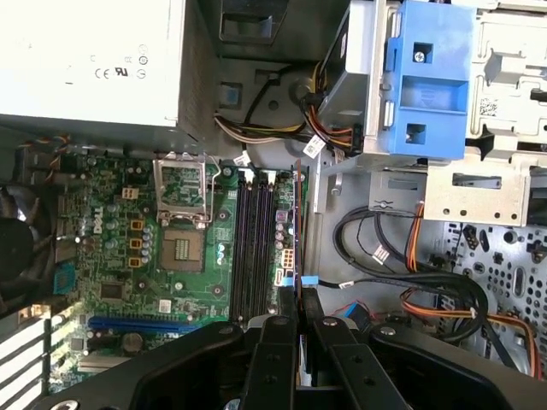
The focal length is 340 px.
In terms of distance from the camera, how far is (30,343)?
0.31 meters

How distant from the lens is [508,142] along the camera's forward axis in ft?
0.61

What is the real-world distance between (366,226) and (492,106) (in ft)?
0.60

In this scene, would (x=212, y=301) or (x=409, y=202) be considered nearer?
(x=409, y=202)

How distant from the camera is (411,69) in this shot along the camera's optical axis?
18.0 centimetres

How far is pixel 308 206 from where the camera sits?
34.6cm

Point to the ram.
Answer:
[297, 222]

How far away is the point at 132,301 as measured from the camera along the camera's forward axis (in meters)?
0.34

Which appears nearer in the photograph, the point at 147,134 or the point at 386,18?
the point at 386,18

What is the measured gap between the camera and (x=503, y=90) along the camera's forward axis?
19.2 cm

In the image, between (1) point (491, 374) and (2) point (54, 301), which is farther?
(2) point (54, 301)

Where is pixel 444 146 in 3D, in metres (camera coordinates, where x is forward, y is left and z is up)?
(0.182, -0.093, 0.034)

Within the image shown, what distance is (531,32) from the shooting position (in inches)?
7.53

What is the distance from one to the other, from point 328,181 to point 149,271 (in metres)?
0.20

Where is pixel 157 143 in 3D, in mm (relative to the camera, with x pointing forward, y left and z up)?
(270, 93, 52)

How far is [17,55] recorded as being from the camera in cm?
18.5

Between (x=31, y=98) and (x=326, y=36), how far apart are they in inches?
7.91

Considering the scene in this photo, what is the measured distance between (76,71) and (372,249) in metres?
0.30
